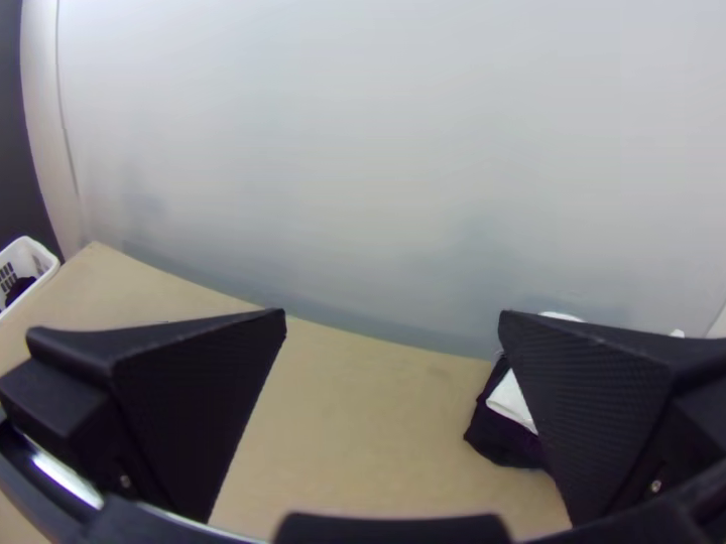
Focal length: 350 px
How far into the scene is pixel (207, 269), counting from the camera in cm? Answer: 80.1 centimeters
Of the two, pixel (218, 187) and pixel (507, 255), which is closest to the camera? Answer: pixel (507, 255)
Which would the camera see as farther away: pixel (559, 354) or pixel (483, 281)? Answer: pixel (483, 281)
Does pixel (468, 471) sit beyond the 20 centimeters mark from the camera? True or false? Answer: true
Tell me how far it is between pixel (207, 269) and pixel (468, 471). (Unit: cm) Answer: 71.6 centimeters
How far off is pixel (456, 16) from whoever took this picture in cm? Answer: 34.9 centimeters
